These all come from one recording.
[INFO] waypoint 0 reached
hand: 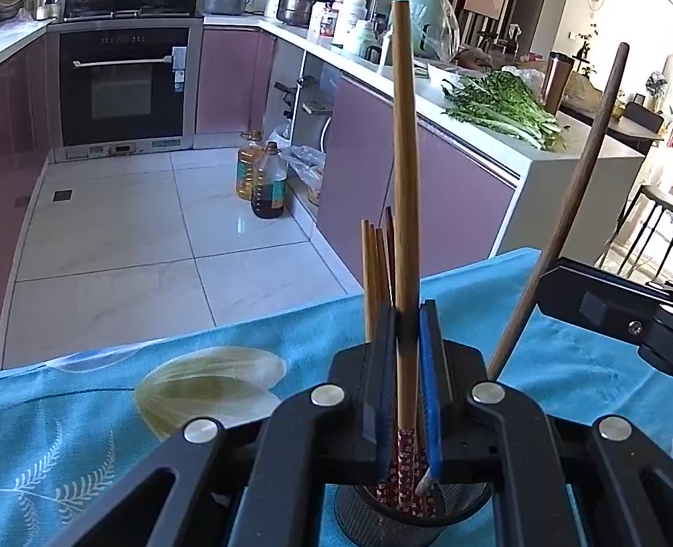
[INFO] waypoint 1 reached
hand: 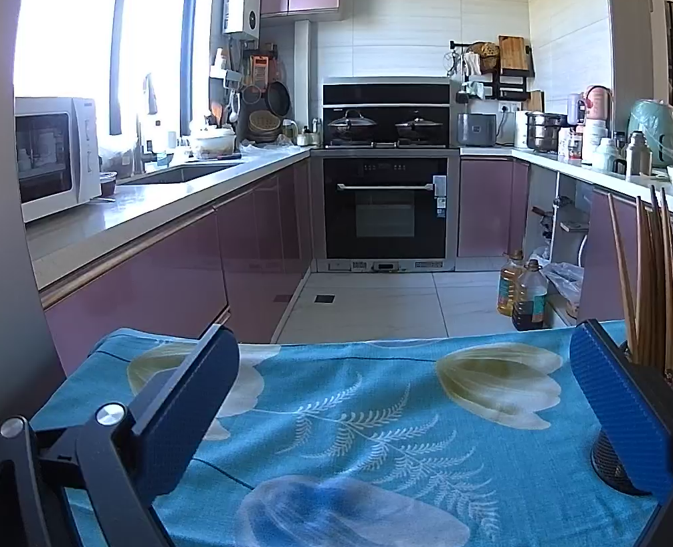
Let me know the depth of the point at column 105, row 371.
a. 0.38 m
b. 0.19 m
a.
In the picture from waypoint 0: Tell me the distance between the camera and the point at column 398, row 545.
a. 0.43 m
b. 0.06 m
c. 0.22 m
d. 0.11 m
c.
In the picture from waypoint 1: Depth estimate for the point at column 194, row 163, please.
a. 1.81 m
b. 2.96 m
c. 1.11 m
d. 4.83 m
a.
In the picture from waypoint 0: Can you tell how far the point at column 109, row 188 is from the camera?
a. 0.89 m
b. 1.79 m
b.
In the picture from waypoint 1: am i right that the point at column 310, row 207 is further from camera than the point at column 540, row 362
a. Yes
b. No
a.
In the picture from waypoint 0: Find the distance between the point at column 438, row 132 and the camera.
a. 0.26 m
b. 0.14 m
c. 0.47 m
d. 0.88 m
d.
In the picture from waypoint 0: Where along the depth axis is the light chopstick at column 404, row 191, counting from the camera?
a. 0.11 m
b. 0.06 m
a.
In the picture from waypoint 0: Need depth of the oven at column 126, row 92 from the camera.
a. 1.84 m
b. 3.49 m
a.
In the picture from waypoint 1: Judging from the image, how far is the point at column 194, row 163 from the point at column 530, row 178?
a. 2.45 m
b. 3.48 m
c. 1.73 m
c.
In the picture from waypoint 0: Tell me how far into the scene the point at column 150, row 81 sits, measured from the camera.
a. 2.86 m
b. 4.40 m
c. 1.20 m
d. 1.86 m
d.
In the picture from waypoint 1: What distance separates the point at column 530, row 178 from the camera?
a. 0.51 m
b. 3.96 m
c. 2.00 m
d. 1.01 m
c.
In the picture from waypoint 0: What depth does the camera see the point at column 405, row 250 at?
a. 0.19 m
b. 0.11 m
b.
